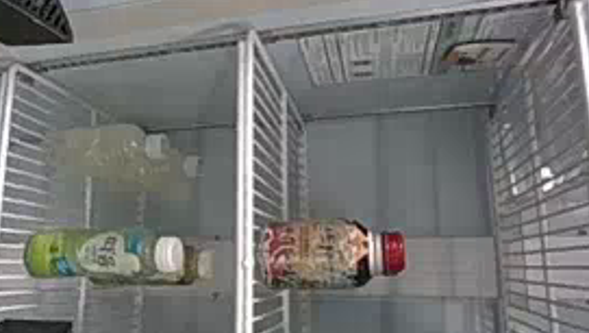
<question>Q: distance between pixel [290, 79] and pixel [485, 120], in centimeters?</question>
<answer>31.0 cm</answer>
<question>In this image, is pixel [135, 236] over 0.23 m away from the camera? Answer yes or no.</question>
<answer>yes</answer>
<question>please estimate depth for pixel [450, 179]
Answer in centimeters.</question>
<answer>72.8 cm</answer>
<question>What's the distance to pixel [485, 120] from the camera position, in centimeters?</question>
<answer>72.0 cm</answer>
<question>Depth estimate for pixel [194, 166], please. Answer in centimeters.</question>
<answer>65.2 cm</answer>
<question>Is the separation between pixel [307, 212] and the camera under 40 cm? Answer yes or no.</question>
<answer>no</answer>
